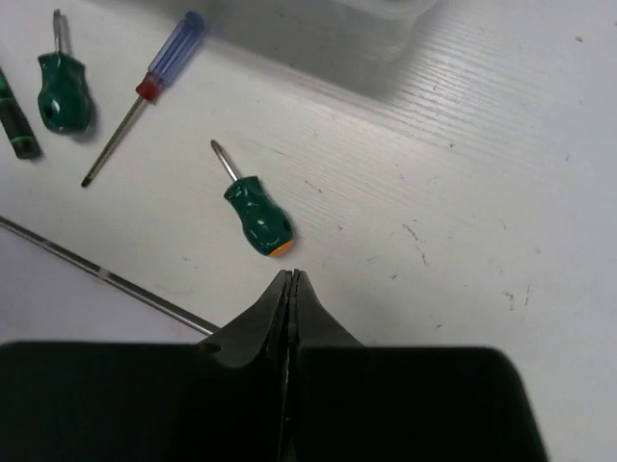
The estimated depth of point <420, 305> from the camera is 11.3 inches.
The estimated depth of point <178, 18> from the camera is 11.1 inches.
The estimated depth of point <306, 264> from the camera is 11.7 inches.
